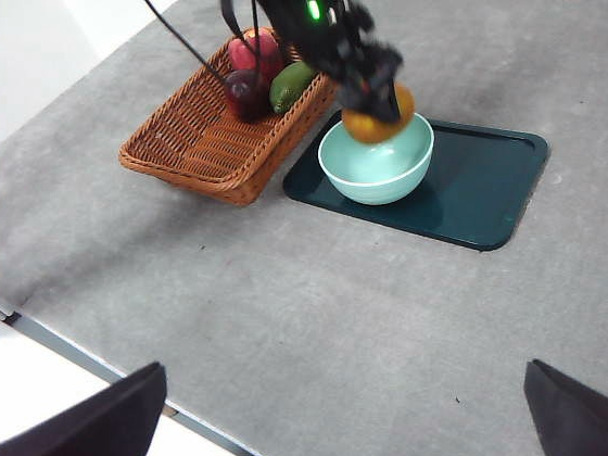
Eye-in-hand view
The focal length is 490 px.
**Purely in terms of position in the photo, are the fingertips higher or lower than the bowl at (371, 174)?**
lower

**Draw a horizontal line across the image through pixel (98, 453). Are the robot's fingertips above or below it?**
above

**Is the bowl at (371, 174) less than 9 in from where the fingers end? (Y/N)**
N

